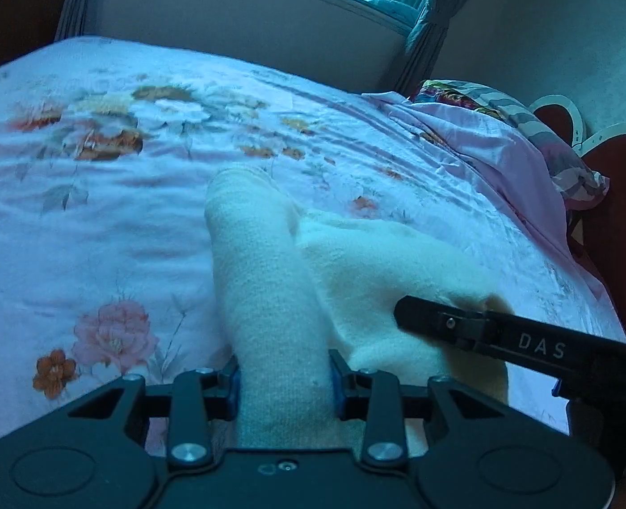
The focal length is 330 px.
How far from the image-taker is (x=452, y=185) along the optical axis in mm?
728

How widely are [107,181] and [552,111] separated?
5.478 ft

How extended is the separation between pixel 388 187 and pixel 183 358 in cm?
43.9

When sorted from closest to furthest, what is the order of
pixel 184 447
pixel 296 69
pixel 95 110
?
1. pixel 184 447
2. pixel 95 110
3. pixel 296 69

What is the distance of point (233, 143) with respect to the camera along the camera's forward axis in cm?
44.7

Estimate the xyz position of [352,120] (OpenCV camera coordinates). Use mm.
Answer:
(106, -346, 807)

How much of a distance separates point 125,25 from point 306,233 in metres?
1.897

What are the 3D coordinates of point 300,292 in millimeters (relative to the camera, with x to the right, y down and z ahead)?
(-6, 18, 153)

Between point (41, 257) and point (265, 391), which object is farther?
point (41, 257)

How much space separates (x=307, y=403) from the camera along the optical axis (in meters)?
0.116

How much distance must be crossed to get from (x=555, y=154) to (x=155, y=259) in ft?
3.619

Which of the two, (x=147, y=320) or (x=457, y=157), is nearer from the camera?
(x=147, y=320)

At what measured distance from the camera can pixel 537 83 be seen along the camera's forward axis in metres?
1.275

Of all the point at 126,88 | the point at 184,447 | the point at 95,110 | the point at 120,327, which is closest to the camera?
the point at 184,447

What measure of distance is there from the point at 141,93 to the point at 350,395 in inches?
24.60

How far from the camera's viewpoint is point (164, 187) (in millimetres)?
323

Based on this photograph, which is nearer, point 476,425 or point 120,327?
point 476,425

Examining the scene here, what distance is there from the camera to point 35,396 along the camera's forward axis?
0.130m

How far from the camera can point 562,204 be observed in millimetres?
781

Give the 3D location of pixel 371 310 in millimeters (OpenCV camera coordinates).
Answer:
(33, 31, 186)

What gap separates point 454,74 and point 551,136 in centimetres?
117.2

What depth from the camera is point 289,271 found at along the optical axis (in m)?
0.159

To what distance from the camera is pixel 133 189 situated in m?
0.303
